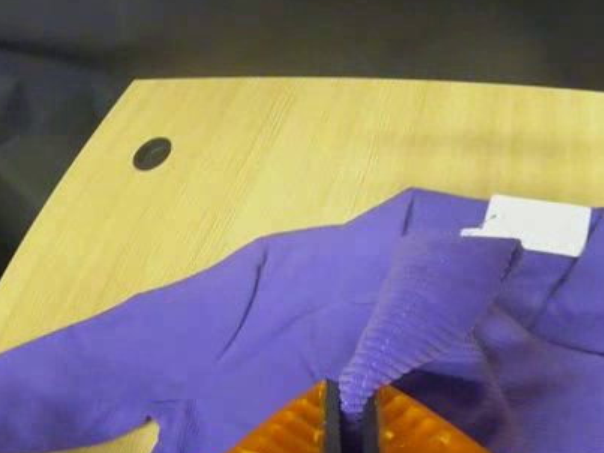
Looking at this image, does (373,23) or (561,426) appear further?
(373,23)

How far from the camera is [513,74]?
437 millimetres

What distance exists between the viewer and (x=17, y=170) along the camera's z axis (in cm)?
77.9

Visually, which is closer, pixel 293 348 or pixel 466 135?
pixel 293 348

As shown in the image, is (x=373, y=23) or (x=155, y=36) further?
(x=155, y=36)

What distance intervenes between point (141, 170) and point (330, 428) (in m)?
0.500

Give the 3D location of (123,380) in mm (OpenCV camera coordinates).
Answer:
(-159, 157, 391)

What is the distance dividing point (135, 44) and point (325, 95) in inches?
10.01

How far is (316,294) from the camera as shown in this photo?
0.382 meters

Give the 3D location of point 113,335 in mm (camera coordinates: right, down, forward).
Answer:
(-177, 118, 420)

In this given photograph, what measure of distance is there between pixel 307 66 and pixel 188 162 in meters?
0.186

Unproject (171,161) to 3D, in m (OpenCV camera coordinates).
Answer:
(-0.154, -0.084, 0.548)

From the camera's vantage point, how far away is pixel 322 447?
0.108m

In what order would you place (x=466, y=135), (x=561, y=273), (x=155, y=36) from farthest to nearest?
(x=155, y=36), (x=466, y=135), (x=561, y=273)

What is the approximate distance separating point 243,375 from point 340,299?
10.4 cm

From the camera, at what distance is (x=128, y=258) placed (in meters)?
0.481

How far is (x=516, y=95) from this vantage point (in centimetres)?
45.3

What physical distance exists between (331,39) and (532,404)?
1.372ft

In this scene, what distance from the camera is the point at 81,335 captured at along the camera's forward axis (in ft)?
1.411

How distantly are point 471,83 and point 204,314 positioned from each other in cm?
38.0

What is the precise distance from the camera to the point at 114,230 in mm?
511

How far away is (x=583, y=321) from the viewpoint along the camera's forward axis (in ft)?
1.002

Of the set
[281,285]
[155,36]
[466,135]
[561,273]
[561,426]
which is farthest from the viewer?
[155,36]
